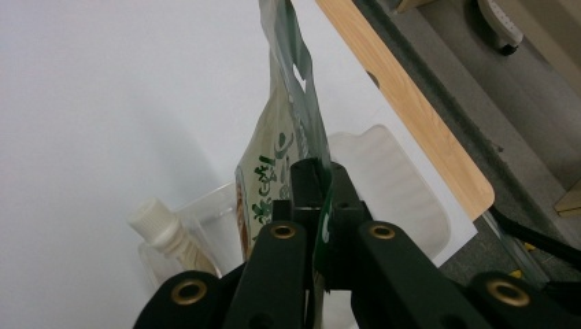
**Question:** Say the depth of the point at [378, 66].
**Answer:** Approx. 46.8 centimetres

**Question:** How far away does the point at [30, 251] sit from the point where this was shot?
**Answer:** Approx. 25.4 centimetres

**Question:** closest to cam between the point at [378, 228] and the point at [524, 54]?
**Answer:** The point at [378, 228]

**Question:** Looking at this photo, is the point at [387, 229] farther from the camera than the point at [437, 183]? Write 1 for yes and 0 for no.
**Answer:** 0

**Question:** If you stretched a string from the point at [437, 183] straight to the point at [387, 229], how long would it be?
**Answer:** Approx. 36.3 centimetres

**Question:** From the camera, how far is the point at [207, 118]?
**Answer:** Approx. 34.1 centimetres

